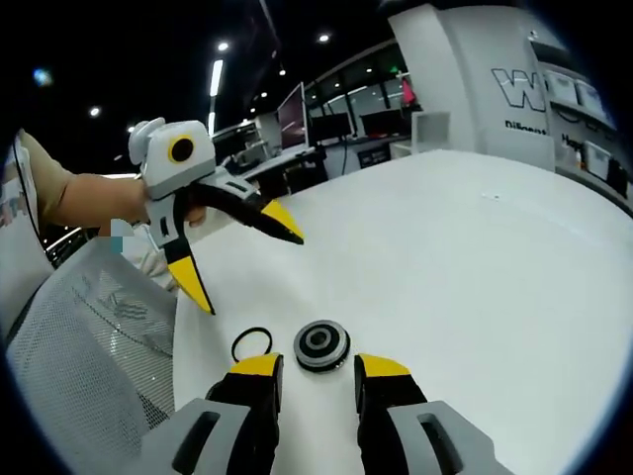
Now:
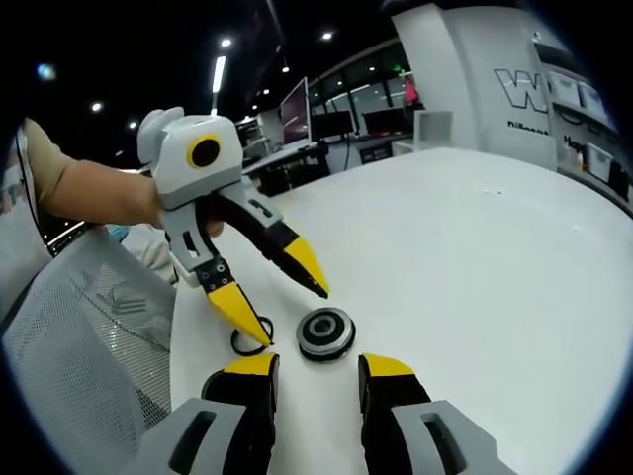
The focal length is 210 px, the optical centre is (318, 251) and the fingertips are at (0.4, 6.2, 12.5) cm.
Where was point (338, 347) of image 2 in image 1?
[334, 358]
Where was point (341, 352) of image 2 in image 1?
[337, 363]
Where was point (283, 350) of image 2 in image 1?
[284, 356]
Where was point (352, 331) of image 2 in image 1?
[347, 342]
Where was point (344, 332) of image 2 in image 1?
[339, 344]
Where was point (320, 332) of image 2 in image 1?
[317, 344]
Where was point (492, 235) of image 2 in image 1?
[489, 240]
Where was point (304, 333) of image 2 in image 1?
[301, 346]
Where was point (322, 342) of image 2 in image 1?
[319, 355]
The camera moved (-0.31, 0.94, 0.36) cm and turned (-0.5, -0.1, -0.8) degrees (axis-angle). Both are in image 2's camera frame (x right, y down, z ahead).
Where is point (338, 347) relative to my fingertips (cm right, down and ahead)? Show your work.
Match in image 1: (334, 358)
Lens distortion: small
Corrected for the turn = (334, 358) rotated by (0.5, 0.1, 0.8) degrees = (333, 356)
Disparity in y = 356 - 347 = 9 px, too small to triangulate
Depth ≈ 12.9 cm
Right of the camera ≈ 1.3 cm
Down from the camera ≈ 6.4 cm
Offset = (right, down, depth) - fingertips = (1.3, 6.4, 12.9) - (0.4, 6.2, 12.5) = (0.9, 0.2, 0.4) cm
Is that point where the fingertips would close? yes
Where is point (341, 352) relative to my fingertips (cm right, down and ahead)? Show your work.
Match in image 1: (337, 363)
Lens distortion: small
Corrected for the turn = (337, 363) rotated by (0.5, 0.1, 0.8) degrees = (336, 361)
Disparity in y = 361 - 352 = 9 px, too small to triangulate
Depth ≈ 13.3 cm
Right of the camera ≈ 1.6 cm
Down from the camera ≈ 7.1 cm
Offset = (right, down, depth) - fingertips = (1.6, 7.1, 13.3) - (0.4, 6.2, 12.5) = (1.2, 0.9, 0.8) cm
Is that point where the fingertips would close? maybe
